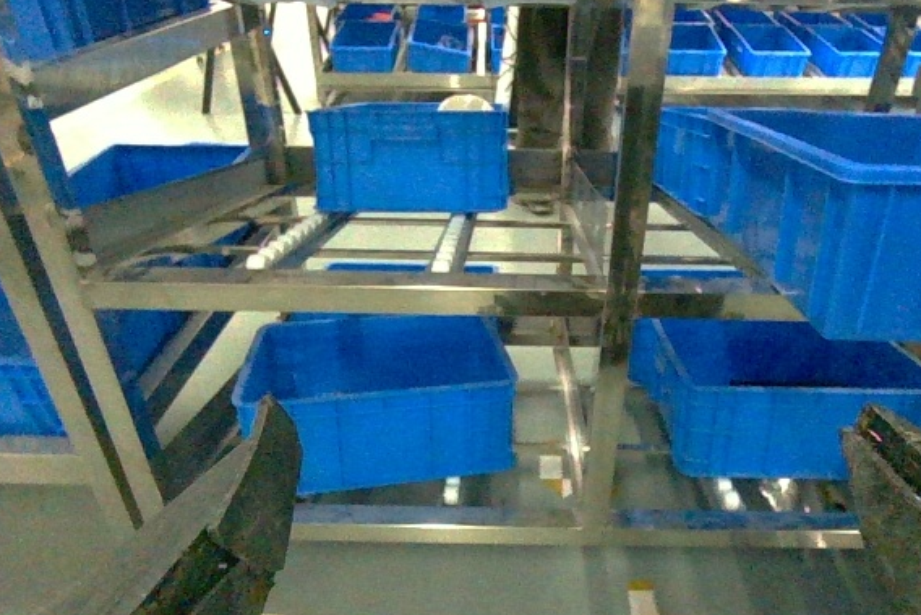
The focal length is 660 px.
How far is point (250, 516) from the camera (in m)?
0.085
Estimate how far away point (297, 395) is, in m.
1.254
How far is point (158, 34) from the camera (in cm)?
100.4
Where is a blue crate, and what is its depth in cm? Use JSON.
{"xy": [386, 154], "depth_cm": 103.9}
